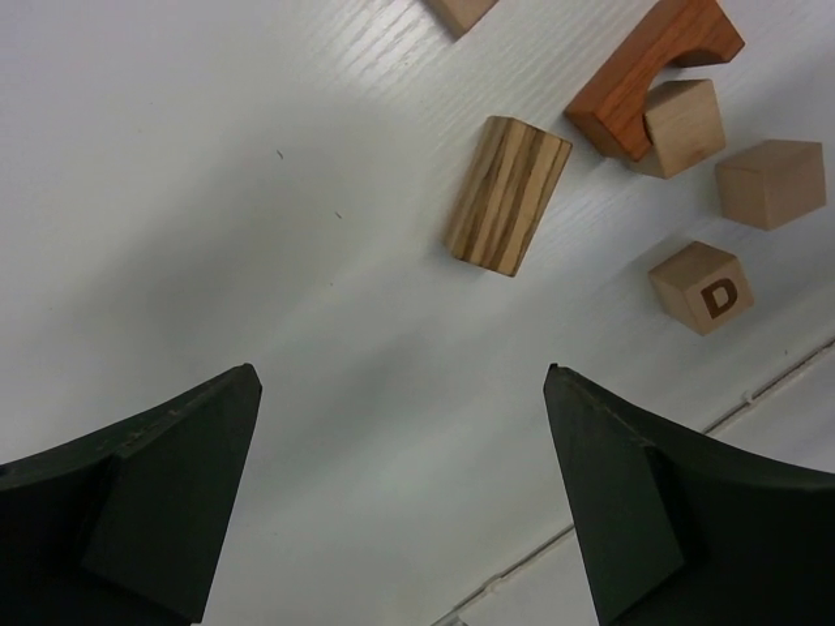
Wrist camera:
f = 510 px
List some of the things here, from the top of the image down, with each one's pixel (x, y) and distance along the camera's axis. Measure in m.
1. reddish-brown wooden arch block: [609, 110], 0.199 m
2. wooden cube: [683, 119], 0.204 m
3. wooden cube: [517, 167], 0.203 m
4. wooden cube: [769, 185], 0.221 m
5. wooden cube: [703, 287], 0.236 m

